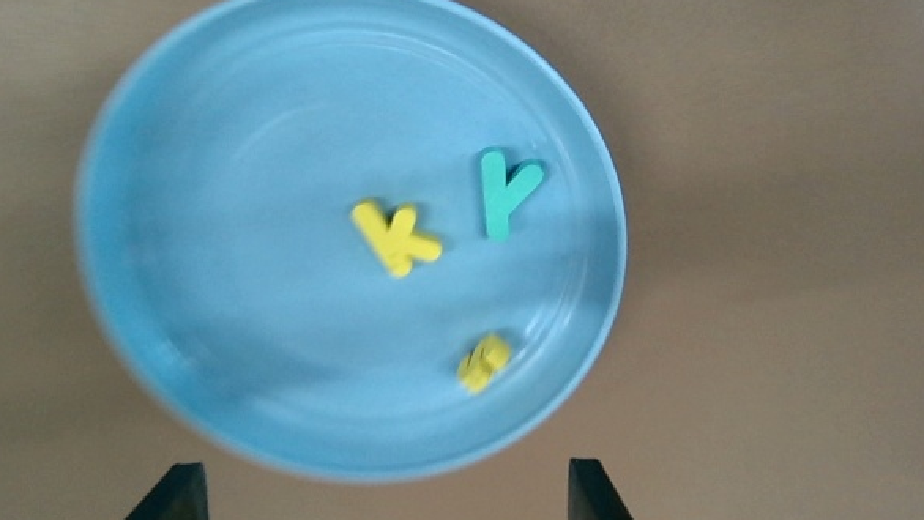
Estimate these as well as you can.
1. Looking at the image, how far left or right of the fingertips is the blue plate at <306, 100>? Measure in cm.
left by 3.3 centimeters
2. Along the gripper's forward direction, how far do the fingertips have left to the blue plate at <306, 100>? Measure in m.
0.063 meters
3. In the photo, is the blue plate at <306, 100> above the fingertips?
yes
